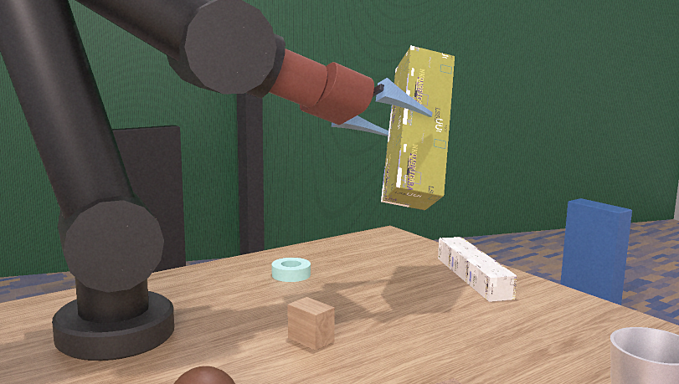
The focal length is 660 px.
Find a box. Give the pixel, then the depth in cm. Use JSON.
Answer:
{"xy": [477, 269], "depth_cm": 96.8}

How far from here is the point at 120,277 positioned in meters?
0.745

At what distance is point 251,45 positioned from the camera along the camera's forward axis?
757 mm

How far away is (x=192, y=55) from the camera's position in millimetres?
731

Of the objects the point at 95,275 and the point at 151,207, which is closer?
the point at 95,275

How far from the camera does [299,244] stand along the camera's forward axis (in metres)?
1.191

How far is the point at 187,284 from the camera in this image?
99.2 centimetres

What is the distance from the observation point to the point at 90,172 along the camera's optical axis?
2.378 feet

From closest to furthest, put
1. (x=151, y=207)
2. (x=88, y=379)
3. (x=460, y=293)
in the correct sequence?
(x=88, y=379) → (x=460, y=293) → (x=151, y=207)

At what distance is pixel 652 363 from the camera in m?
0.553

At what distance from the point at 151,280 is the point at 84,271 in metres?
0.281

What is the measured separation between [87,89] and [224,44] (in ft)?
0.515

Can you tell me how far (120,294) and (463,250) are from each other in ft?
1.751

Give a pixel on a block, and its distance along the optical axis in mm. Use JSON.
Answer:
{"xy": [311, 323], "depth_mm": 780}

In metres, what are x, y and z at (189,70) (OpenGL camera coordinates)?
(-0.170, 0.138, -0.746)

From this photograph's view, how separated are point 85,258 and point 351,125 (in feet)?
1.326

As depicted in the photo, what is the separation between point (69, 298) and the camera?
3.059 ft

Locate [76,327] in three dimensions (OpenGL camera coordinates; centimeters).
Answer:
(-30.2, -15.6, -75.6)

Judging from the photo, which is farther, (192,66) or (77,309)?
(77,309)
